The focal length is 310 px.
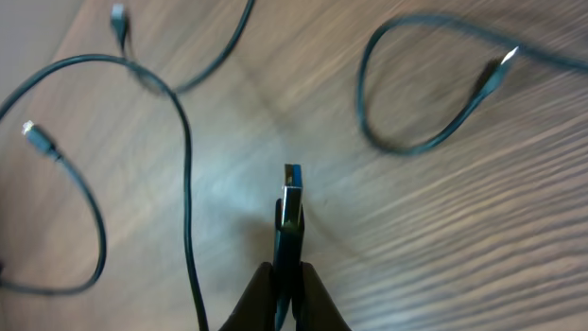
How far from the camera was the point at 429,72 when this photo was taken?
222 mm

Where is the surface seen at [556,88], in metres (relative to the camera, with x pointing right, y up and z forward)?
(0.158, 0.046, 0.186)

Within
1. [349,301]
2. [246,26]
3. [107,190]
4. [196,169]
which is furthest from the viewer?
[107,190]

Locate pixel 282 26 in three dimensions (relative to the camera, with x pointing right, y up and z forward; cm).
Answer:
(-1.1, 13.2, 28.9)

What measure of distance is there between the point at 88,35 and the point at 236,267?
1.483ft

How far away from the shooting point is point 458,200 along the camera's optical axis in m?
0.21

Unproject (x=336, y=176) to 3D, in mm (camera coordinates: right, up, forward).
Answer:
(35, -9, 261)

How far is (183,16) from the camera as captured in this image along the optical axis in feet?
1.19

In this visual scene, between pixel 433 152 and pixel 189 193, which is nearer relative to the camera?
pixel 433 152

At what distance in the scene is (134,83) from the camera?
418mm

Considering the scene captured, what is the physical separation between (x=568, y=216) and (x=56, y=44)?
2.422 ft

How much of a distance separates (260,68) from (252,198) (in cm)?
12.9

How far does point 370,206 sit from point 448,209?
56 millimetres

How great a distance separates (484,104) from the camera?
205 millimetres

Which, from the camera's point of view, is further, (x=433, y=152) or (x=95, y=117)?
(x=95, y=117)

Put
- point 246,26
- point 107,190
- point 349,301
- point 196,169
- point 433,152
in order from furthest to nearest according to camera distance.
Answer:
1. point 107,190
2. point 196,169
3. point 246,26
4. point 349,301
5. point 433,152

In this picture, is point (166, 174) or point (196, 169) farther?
point (166, 174)

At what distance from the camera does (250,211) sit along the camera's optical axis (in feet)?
1.02

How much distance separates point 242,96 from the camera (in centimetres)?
31.5

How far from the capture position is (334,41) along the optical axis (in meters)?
0.26

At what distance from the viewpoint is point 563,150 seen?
0.603 ft

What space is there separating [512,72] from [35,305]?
2.818ft

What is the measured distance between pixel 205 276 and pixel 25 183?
0.56 meters
